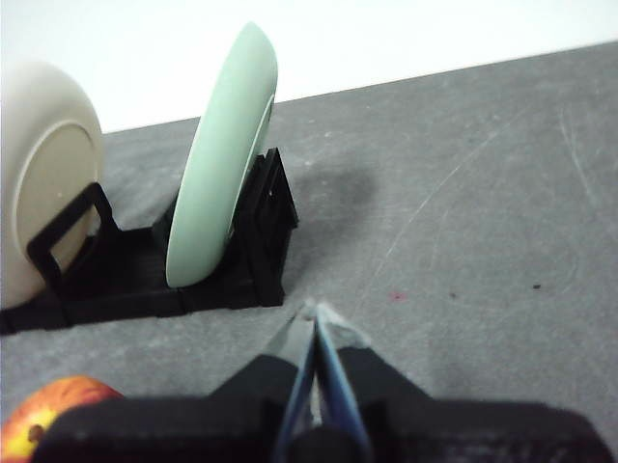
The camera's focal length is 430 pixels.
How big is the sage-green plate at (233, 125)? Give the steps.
Actual size: about 17.5 cm
Opposite edges: (178, 287), (264, 34)
Apparent size = sqrt((264 - 178)^2 + (287 - 34)^2) = 267 px
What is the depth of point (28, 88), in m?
0.30
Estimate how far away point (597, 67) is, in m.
0.58
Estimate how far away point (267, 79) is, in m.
0.28
